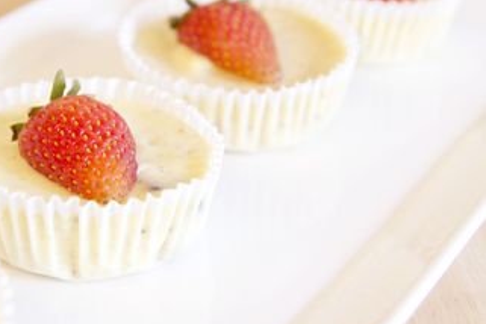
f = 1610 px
1. How wide does the strawberry at (79, 144) measure, in millimeters? Use a full sentence.
To grasp the strawberry at (79, 144), the gripper must open about 30 millimeters.
